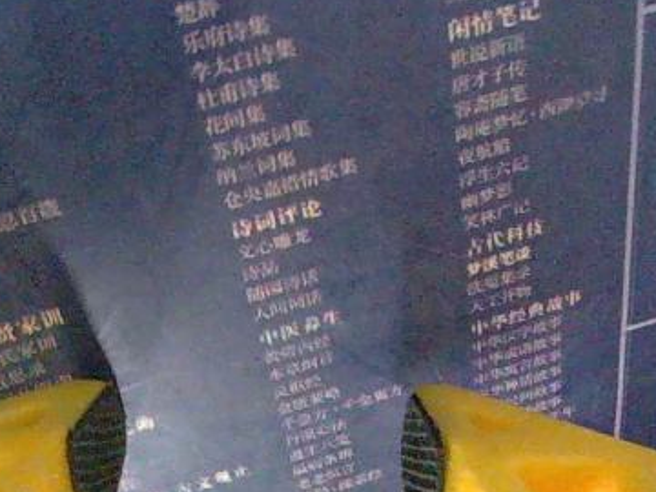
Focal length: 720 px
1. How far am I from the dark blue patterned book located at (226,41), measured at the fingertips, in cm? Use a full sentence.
Measured from the fingertips, the dark blue patterned book located at (226,41) is 4.9 cm away.
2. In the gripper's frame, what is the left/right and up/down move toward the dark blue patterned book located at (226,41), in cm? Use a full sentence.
The alignment correction needed for the dark blue patterned book located at (226,41) in the end effector's frame is 0.5 cm to the left and 4.8 cm up.
